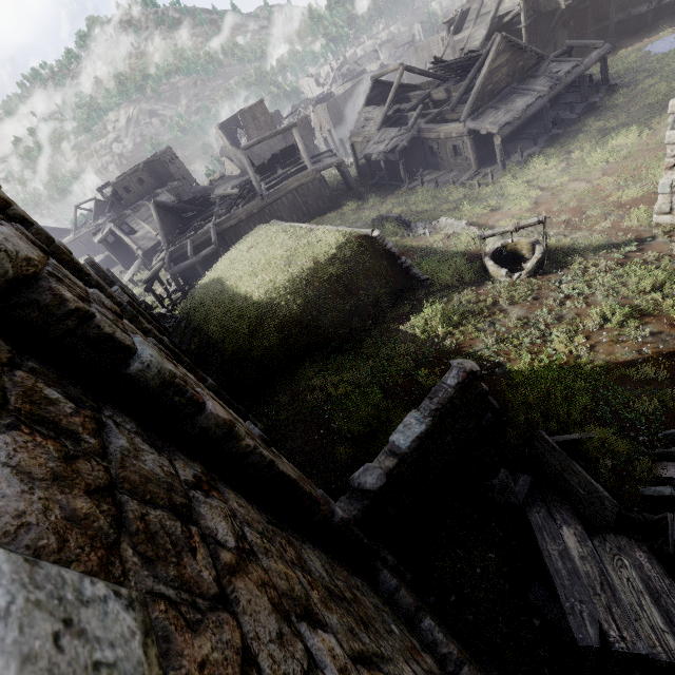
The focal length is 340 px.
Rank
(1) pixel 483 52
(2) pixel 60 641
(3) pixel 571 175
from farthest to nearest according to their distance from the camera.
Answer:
1. (1) pixel 483 52
2. (3) pixel 571 175
3. (2) pixel 60 641

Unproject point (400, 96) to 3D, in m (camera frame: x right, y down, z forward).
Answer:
(6.25, -23.99, 33.59)

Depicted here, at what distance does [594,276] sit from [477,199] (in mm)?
11078

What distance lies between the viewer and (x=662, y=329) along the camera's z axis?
8469 mm

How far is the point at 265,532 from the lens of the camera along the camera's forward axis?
2.45m

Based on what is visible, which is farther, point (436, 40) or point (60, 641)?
point (436, 40)

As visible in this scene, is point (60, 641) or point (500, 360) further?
point (500, 360)

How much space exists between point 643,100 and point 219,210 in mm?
29244

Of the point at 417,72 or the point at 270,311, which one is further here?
the point at 417,72

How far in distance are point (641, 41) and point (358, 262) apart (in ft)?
133

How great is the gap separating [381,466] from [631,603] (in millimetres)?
3600

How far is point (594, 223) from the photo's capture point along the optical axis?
1391 centimetres

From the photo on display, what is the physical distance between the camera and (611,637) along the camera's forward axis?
4.08 meters

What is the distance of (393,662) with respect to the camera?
243cm

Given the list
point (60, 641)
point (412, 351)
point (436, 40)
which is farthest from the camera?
point (436, 40)

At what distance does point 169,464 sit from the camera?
2.04m

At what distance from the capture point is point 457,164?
80.8ft

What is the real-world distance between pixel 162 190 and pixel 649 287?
45763mm

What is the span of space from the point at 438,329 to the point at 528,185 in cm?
1406

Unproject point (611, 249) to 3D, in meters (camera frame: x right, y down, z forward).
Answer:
(9.85, -3.17, 12.15)

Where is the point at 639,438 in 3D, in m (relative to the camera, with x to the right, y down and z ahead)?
(5.89, 1.96, 6.58)

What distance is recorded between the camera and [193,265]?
2662cm

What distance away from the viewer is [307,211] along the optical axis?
28031mm
